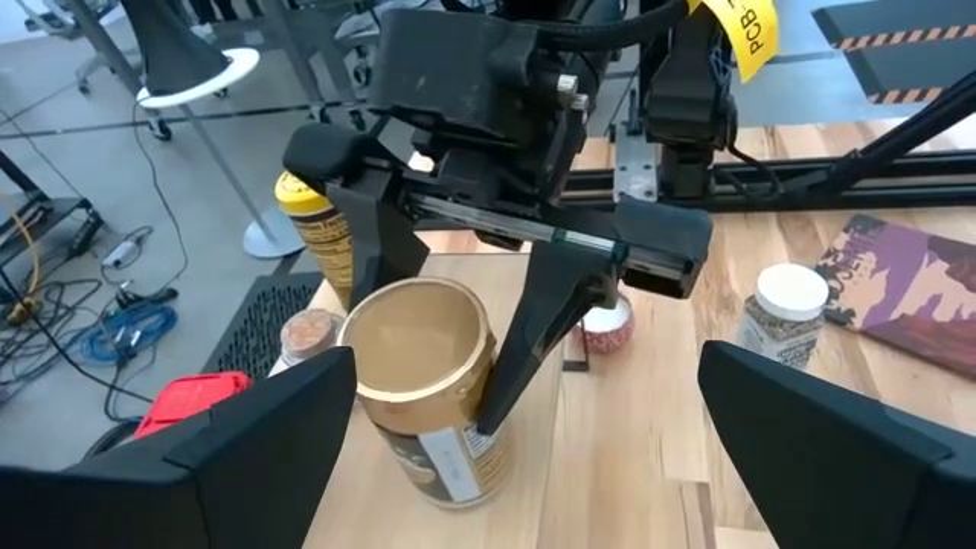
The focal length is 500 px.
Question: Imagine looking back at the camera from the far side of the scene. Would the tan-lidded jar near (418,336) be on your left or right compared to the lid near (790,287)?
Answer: right

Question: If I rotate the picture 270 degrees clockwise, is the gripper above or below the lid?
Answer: below

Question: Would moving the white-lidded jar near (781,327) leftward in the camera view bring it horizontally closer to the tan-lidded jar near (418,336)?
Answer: yes

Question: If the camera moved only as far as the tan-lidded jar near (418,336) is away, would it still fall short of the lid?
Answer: yes

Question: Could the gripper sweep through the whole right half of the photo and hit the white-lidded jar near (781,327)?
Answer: yes

